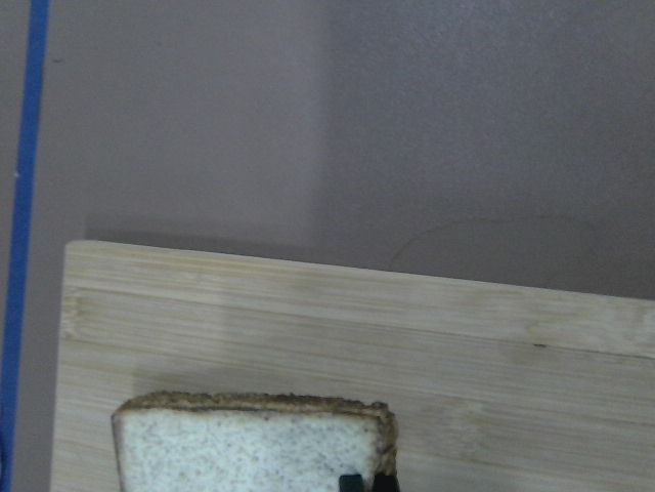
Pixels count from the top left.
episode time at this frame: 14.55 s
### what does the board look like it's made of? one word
wood

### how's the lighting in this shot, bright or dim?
fairly dim

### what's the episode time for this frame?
14.55 s

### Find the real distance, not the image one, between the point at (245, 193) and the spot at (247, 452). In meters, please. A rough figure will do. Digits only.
0.10

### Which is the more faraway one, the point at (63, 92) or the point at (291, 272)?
point at (63, 92)

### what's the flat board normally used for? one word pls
cutting

